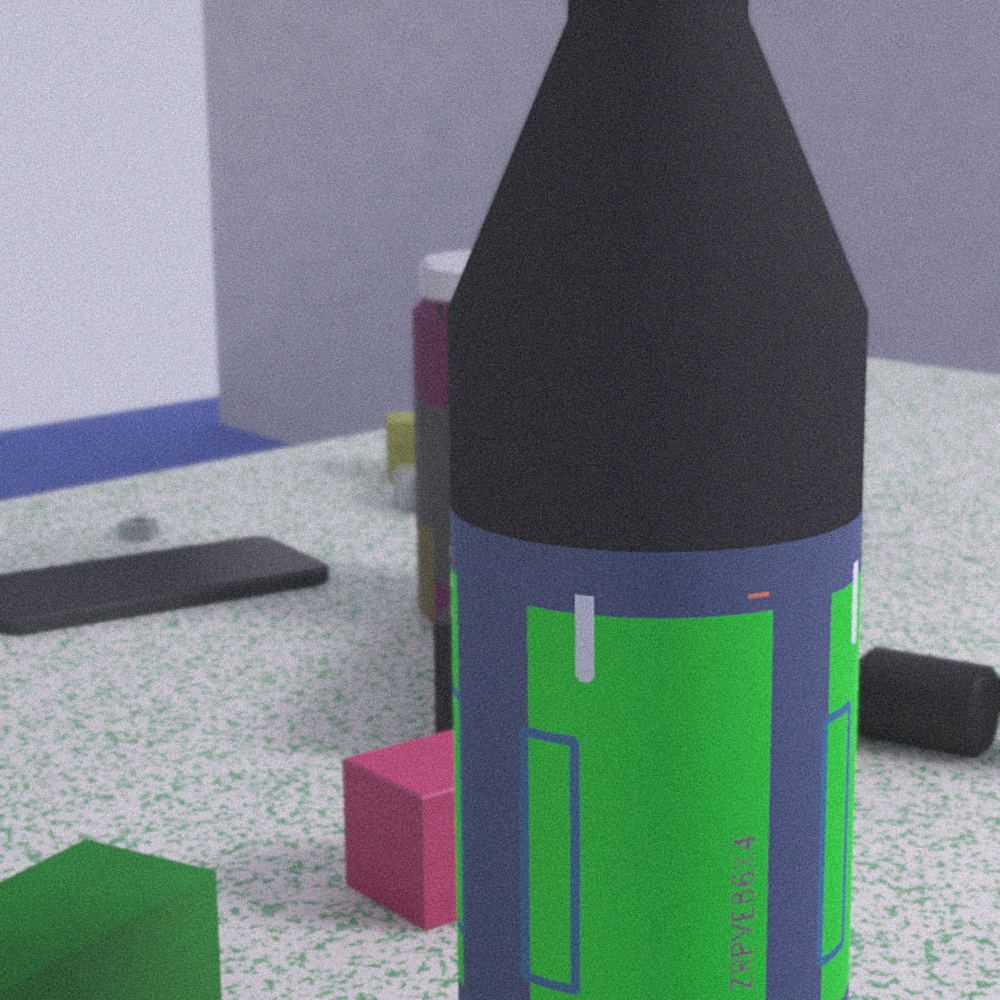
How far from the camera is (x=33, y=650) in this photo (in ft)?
2.632

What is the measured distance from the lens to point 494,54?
4.645m

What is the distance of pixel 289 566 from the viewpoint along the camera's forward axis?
0.890 metres

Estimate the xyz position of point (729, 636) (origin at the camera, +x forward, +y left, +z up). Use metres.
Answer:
(0.349, -0.039, -0.023)

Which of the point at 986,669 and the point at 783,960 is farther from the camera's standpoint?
the point at 986,669

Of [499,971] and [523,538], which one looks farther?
[499,971]

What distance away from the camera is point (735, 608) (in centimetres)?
34.9

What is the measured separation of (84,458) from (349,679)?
4.826 m

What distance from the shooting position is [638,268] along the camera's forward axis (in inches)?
13.35

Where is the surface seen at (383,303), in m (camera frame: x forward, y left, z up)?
(5.157, 0.292, 0.492)

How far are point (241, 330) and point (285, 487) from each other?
15.543 feet

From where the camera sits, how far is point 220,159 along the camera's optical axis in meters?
5.709

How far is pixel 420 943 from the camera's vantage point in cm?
54.3

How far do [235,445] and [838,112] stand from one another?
2310mm

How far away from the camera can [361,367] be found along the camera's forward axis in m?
5.282

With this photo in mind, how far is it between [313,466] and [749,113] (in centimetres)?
79.5

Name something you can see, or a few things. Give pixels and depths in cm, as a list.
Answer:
- nut (138,529): 96.7 cm

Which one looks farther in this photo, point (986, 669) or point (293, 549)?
point (293, 549)
